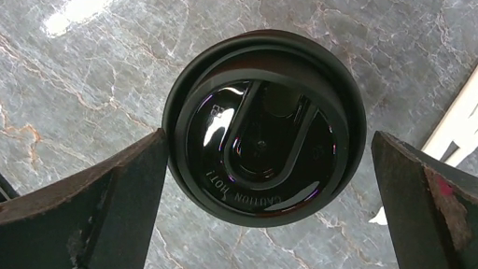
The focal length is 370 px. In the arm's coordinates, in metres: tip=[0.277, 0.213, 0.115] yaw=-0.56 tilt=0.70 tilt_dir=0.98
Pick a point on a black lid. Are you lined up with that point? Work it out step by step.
Black lid: at (265, 127)
Spot straight below the gripper: (270, 142)
Offset right in the image ≈ -0.001 m
Offset up in the image ≈ 0.006 m
Image right, in the arm's axes = (cos(yaw), sin(yaw)) = (cos(-0.56), sin(-0.56)) = (0.847, -0.531)
Image up, in the arm's axes = (-sin(yaw), cos(yaw)) = (0.531, 0.847)
Move = offset right * image right + offset up * image up = -0.001 * (0.847, -0.531) + 0.006 * (0.531, 0.847) = (0.002, 0.006) m
Target = tip + move = (0.277, 0.213) + (0.002, 0.006) = (0.279, 0.219) m
Distance to move = sqrt(0.002^2 + 0.006^2) = 0.006 m
Lined up (within 0.02 m)? 0.006 < 0.02, so yes
